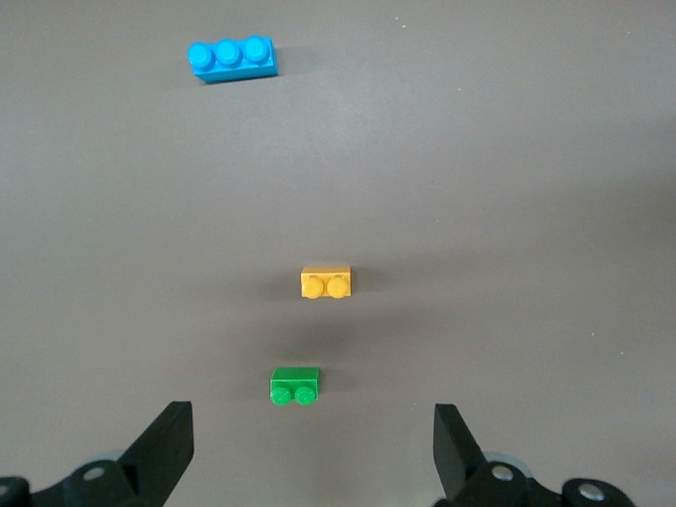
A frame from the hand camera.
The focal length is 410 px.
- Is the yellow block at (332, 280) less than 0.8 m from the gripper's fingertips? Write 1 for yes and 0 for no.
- 1
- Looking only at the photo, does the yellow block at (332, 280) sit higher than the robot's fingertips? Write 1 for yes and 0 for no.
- 1
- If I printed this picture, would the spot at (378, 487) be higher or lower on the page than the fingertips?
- lower
